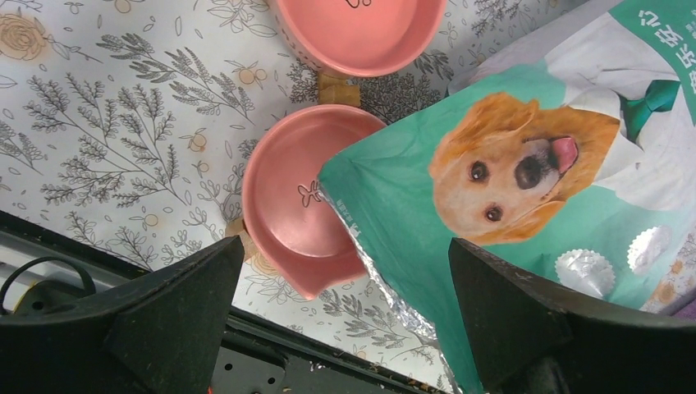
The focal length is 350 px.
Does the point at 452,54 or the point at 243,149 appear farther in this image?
the point at 452,54

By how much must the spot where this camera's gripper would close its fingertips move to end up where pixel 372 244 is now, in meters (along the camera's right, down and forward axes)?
(0.016, 0.009, 0.075)

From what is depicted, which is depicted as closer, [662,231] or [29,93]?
[29,93]

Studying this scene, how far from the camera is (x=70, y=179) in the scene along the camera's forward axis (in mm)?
242

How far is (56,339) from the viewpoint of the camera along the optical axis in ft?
0.182

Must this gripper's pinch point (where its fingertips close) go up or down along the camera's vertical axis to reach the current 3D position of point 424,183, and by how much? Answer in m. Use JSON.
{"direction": "up", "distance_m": 0.030}

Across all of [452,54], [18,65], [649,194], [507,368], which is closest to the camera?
[507,368]

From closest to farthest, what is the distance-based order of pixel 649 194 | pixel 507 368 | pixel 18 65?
pixel 507 368 → pixel 18 65 → pixel 649 194

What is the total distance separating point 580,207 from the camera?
0.248 meters

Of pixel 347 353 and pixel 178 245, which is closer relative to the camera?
pixel 178 245

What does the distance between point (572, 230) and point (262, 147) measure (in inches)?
9.08

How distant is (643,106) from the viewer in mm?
227

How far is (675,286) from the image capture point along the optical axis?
49.1 cm

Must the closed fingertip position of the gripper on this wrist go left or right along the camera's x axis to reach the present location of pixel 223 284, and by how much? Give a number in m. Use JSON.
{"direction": "left", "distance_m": 0.043}

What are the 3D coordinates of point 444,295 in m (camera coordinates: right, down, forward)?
(0.067, 0.067, 0.250)

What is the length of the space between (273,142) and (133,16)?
0.129 m

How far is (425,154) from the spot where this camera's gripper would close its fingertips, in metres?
0.101

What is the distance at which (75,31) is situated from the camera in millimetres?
230

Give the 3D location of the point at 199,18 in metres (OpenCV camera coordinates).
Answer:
(-0.108, -0.131, 0.251)

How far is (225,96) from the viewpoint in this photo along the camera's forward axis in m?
0.265

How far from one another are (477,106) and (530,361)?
0.164 m

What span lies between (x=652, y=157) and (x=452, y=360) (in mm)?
193

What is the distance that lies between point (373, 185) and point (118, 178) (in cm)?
18.3

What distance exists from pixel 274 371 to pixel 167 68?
0.260 m

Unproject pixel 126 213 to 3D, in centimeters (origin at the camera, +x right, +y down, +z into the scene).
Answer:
(-16.3, 0.9, 25.6)

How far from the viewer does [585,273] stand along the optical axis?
0.864ft

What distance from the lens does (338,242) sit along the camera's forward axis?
11.17 inches
